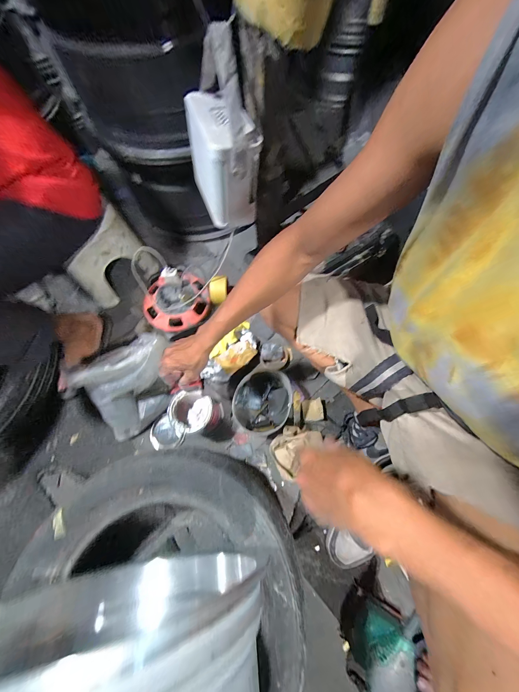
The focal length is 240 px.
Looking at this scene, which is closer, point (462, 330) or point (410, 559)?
point (410, 559)

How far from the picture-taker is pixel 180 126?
1.955 feet

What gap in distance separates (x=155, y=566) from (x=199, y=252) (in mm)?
897

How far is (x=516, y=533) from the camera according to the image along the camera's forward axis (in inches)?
10.15

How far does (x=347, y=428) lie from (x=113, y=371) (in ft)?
1.992

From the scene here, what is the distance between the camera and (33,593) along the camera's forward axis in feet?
1.350

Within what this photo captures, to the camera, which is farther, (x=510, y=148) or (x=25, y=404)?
(x=25, y=404)

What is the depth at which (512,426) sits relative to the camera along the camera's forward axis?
0.218 metres

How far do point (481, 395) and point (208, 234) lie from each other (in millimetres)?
913

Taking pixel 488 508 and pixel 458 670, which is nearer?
pixel 458 670

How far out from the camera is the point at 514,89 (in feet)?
0.477

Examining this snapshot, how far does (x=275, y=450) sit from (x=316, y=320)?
35.0cm

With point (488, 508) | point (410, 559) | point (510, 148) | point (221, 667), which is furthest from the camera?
point (488, 508)

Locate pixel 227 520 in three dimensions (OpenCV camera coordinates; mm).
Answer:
(-62, 342, 472)

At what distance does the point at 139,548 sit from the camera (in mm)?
596

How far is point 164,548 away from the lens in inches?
22.64

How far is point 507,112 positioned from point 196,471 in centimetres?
59.7

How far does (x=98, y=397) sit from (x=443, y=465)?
0.715 meters

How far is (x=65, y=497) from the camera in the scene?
1.960ft

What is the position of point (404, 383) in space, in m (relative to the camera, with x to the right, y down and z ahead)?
(0.228, 0.058, 0.379)

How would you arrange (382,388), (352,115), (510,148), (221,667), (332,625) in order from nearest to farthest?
(510,148), (221,667), (382,388), (332,625), (352,115)

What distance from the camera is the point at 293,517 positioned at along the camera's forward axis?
0.590 meters

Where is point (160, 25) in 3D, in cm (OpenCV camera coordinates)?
(-20.7, -67.4, 50.7)
